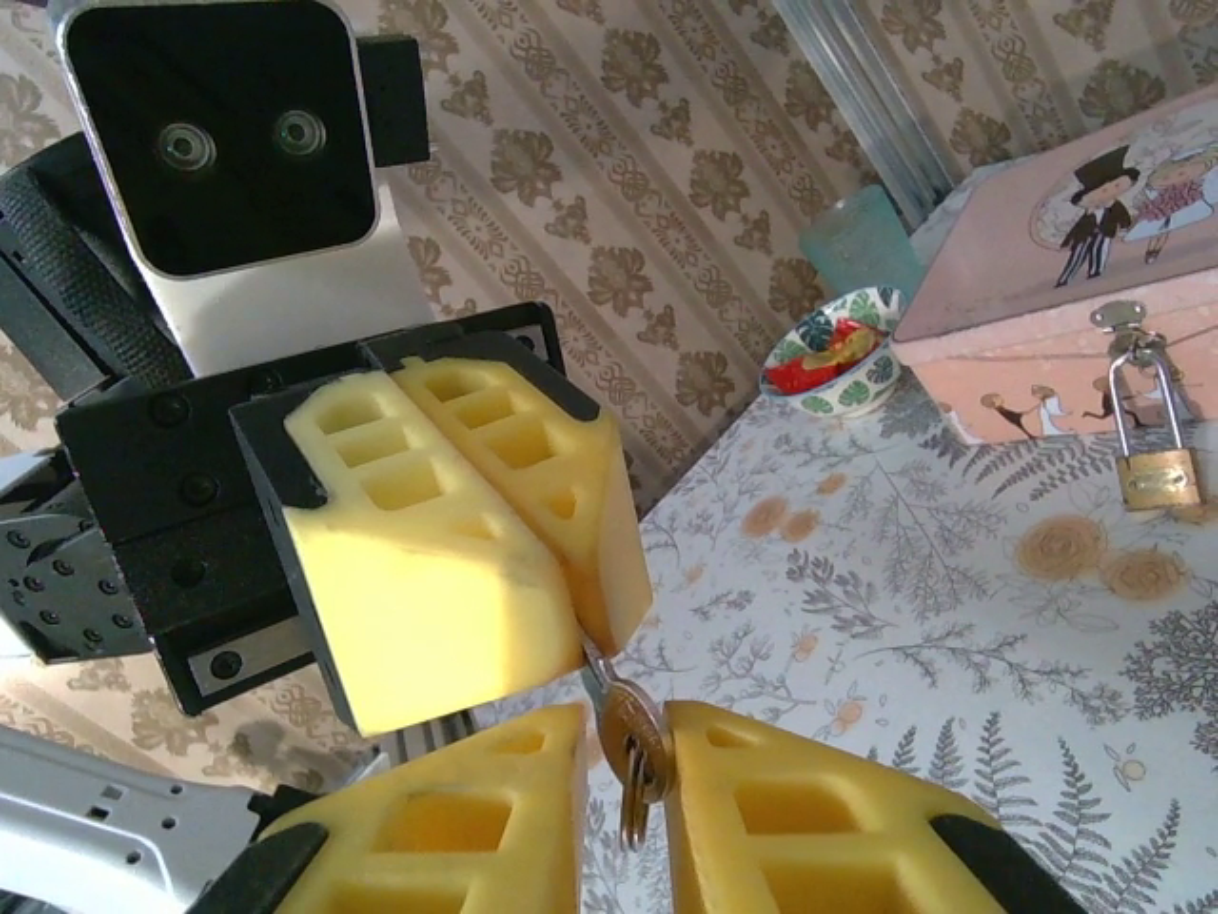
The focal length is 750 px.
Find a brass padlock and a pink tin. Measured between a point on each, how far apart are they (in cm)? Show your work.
Brass padlock: pixel (1156, 476), depth ≈ 32.8 cm
Pink tin: pixel (1100, 219), depth ≈ 37.7 cm
Difference across the image ≈ 13.1 cm
Depth difference = 37.7 - 32.8 = 4.9 cm
Straight-line distance = sqrt(difference across the image^2 + depth difference^2) = sqrt(13.1^2 + 4.9^2) = 14.0 cm
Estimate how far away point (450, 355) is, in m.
0.137
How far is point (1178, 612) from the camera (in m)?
0.299
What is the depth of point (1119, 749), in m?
0.277
